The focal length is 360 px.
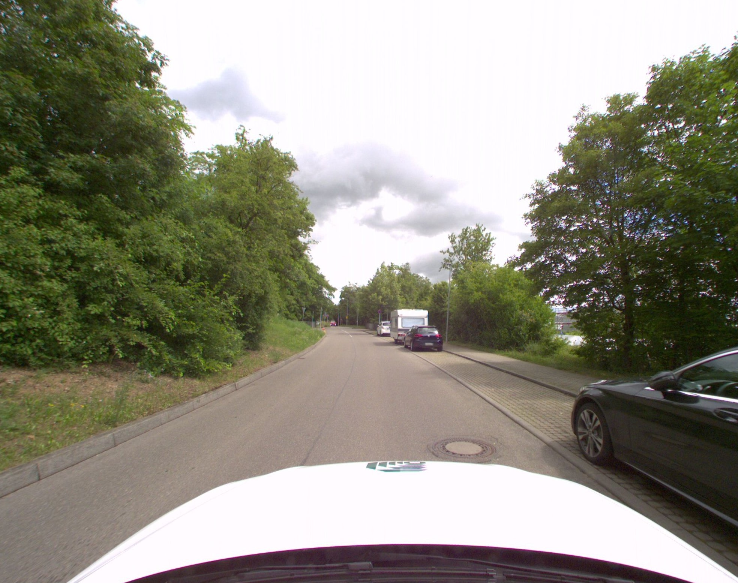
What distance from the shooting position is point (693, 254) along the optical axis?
8163mm

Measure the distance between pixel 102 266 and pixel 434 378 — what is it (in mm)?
7856

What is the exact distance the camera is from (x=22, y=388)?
530cm

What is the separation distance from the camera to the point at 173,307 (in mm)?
8159

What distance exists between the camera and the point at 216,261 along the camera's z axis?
30.0ft

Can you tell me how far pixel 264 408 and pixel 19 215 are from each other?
15.4 ft

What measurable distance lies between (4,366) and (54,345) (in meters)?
0.70

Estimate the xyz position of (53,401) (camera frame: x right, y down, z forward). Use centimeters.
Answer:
(-446, 156, 535)

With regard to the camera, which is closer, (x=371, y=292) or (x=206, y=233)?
(x=206, y=233)

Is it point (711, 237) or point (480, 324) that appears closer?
point (711, 237)

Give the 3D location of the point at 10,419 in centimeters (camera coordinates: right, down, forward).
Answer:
(-434, 155, 459)

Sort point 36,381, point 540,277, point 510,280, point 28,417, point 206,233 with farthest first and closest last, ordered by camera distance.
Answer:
point 510,280, point 540,277, point 206,233, point 36,381, point 28,417

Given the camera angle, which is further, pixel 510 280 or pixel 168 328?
pixel 510 280

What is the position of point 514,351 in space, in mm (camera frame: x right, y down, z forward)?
(6759, 2739, 16190)

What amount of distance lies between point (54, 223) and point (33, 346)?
1.99 m

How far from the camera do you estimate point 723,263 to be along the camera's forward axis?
8.37 meters

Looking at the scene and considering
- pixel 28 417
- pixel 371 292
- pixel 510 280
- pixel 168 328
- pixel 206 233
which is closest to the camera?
pixel 28 417

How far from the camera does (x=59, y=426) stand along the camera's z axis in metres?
4.77

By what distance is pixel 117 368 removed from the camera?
7321 mm

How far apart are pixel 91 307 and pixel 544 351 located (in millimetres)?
15971

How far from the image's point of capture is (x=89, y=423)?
5013mm

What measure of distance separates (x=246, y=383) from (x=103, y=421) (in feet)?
14.4

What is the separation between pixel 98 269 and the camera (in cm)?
674
